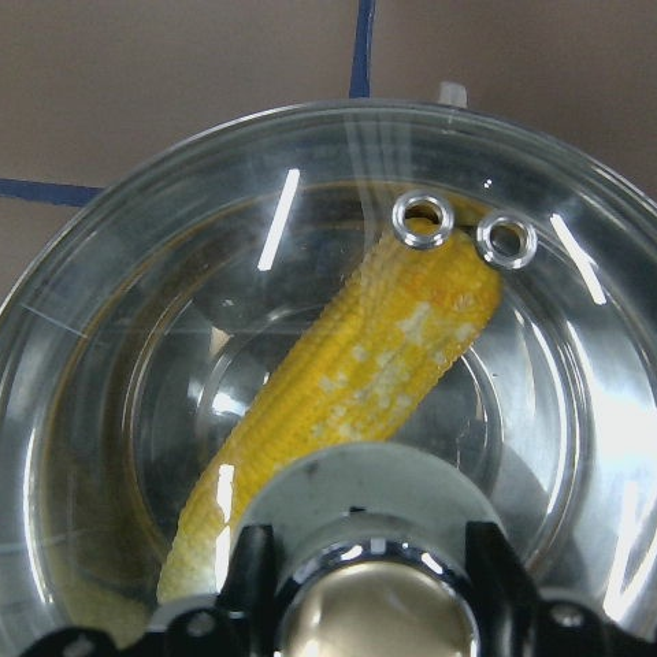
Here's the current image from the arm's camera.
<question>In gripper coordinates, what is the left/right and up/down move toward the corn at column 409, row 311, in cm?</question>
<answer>In the gripper frame, pointing the fingers straight at the corn at column 409, row 311 calls for a shift of 1.9 centimeters right and 5.6 centimeters up.</answer>
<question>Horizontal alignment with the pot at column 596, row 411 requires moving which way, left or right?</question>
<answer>Easy: right.</answer>
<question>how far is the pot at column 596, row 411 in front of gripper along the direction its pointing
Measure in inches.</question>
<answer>3.6 inches from the fingertips.</answer>
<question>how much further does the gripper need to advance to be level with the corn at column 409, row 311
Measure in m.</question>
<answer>0.068 meters ahead.</answer>
